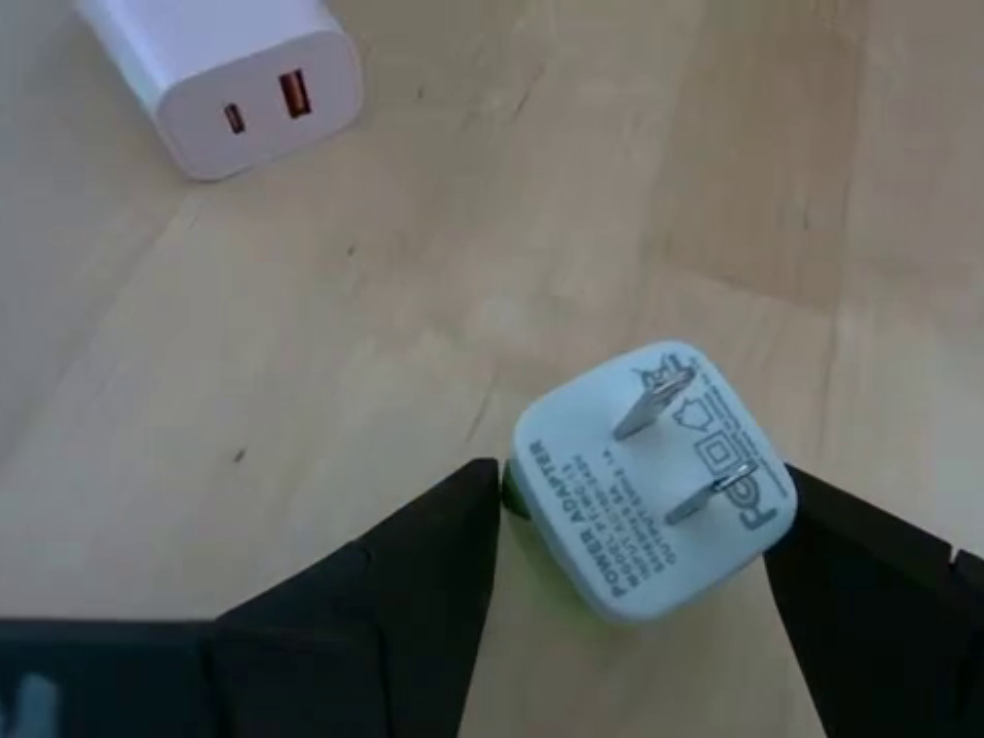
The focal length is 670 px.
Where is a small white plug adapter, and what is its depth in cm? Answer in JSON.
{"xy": [659, 495], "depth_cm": 8.6}
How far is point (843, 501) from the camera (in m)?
0.084
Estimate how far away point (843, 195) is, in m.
0.161
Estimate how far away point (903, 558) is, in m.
0.068
